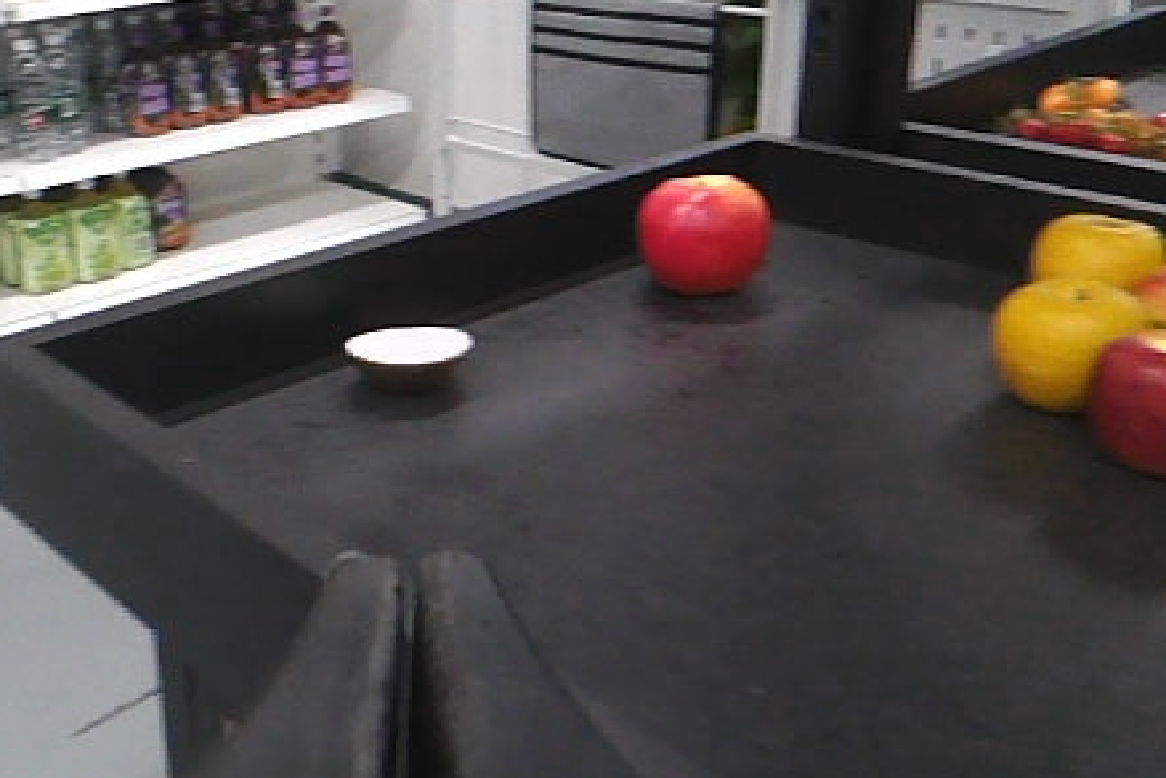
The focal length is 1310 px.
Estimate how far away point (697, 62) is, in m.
2.105
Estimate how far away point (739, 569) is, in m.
0.645
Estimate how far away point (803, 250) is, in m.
1.093
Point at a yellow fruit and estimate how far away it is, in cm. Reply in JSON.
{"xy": [1053, 327], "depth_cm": 77.7}
